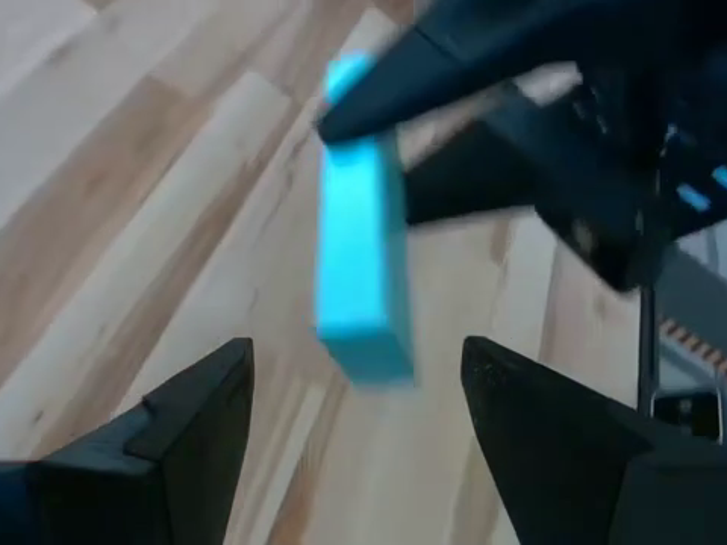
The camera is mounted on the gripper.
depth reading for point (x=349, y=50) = 379 mm
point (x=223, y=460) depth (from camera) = 79 mm
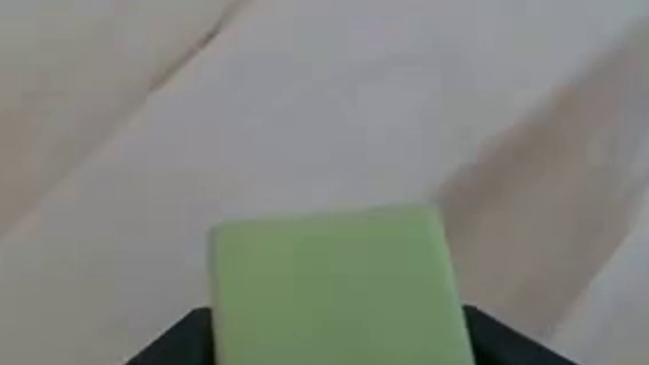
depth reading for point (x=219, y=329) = 89 mm
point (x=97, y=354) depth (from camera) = 115 mm
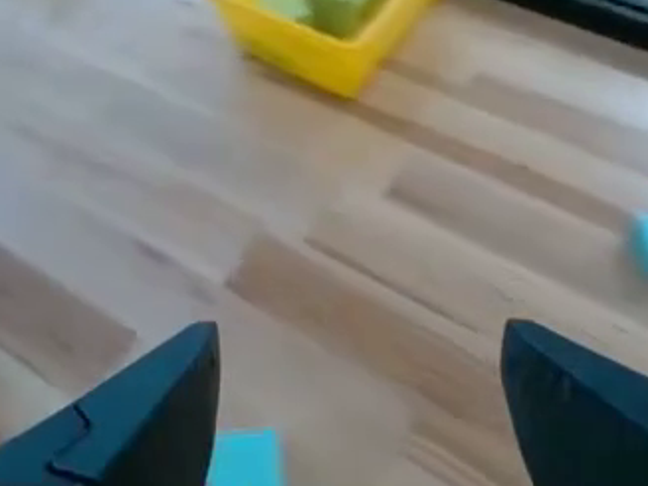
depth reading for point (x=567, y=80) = 411 mm
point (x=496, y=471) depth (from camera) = 294 mm
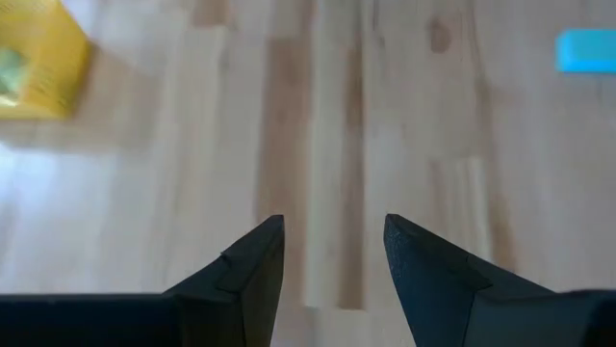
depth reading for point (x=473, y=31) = 267 mm
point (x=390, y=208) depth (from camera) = 238 mm
